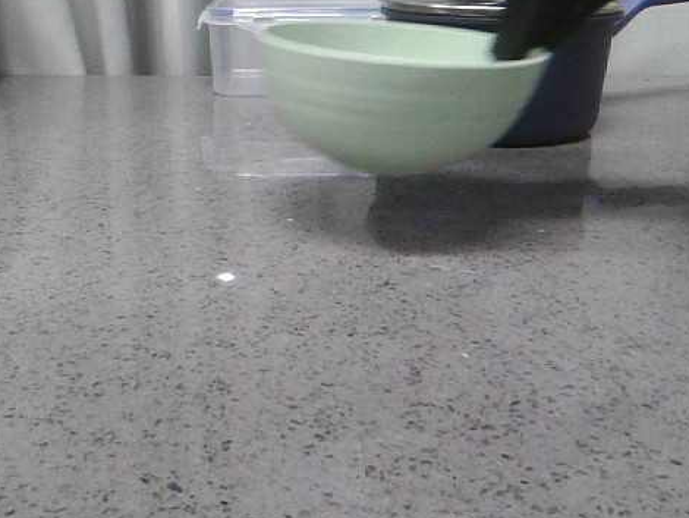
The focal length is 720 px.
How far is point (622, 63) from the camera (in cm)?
78.3
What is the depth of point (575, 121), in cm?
49.9
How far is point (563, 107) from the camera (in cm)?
48.9
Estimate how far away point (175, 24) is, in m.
0.75
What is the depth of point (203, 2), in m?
0.77
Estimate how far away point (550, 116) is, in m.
0.49
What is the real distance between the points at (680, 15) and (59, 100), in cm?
65.2
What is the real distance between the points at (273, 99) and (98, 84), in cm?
58.2
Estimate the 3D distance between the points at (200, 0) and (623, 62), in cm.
46.2
